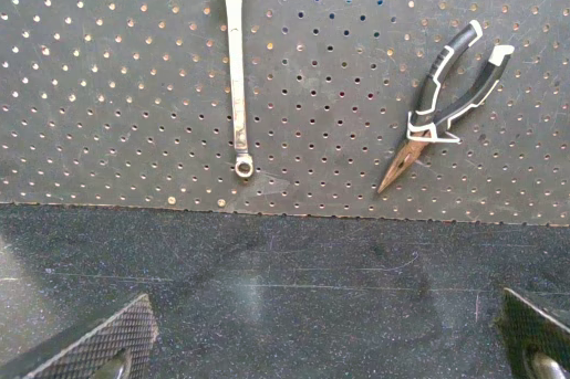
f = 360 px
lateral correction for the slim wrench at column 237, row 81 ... Left: 9 cm.
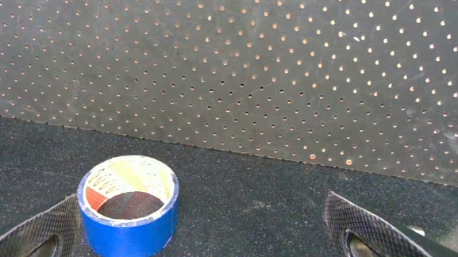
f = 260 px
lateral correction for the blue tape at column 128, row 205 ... Left: 8 cm.
